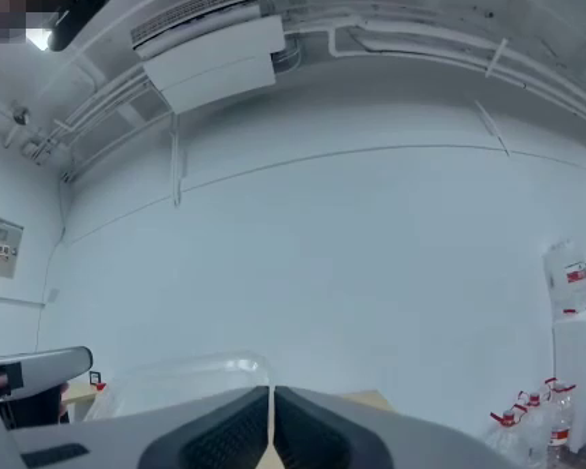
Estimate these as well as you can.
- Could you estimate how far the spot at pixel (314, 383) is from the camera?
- 33.0 in.
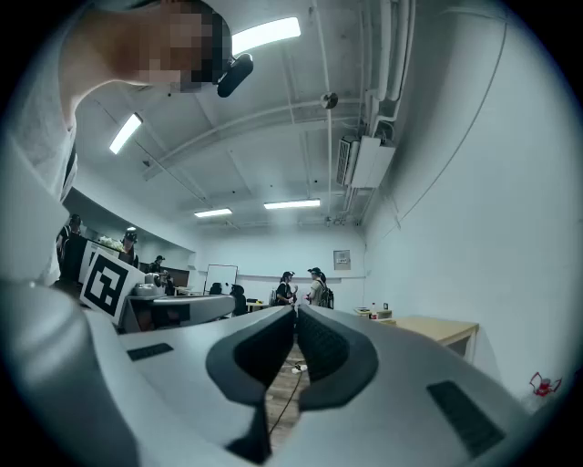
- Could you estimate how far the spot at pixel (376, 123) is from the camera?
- 47.1 in.
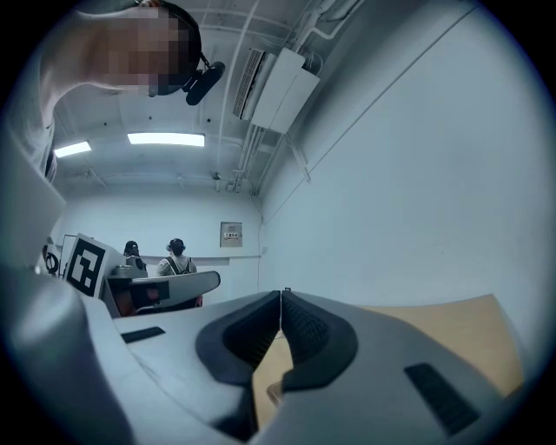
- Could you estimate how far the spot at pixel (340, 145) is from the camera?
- 42.0 in.
